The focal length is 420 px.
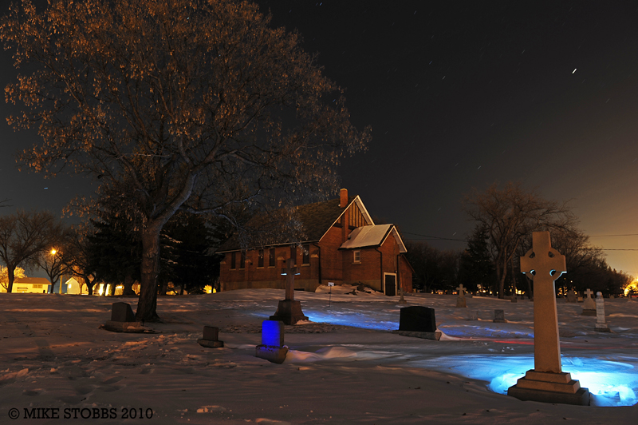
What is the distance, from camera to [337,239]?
42.3 metres

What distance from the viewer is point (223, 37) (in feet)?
51.5

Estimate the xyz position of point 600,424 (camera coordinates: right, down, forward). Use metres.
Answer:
(2.76, 2.08, 4.09)

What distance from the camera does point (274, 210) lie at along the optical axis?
1847 centimetres

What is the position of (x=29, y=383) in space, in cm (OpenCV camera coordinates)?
(-376, 221, 541)

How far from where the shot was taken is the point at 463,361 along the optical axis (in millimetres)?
7750

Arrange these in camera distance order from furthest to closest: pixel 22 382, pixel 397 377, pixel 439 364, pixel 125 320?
pixel 125 320 > pixel 439 364 > pixel 397 377 > pixel 22 382

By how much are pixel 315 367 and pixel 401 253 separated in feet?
119

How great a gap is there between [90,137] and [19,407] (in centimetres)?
1206

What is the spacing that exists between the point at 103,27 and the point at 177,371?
13.6m

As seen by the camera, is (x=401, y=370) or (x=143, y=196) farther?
(x=143, y=196)

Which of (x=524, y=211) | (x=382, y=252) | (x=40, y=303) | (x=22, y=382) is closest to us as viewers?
(x=22, y=382)

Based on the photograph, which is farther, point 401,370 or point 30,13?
point 30,13

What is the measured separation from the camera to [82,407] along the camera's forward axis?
4.38m

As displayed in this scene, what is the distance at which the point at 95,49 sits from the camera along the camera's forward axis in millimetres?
14891

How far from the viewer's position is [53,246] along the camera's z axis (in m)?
52.5

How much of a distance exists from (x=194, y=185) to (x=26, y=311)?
352 inches

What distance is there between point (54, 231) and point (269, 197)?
150ft

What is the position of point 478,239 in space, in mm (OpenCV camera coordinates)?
(25647, 4285, 66812)

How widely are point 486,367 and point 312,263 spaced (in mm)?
33237

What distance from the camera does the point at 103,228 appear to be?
36469 mm

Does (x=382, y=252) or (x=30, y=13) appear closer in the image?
(x=30, y=13)

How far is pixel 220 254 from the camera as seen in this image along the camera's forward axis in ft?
163
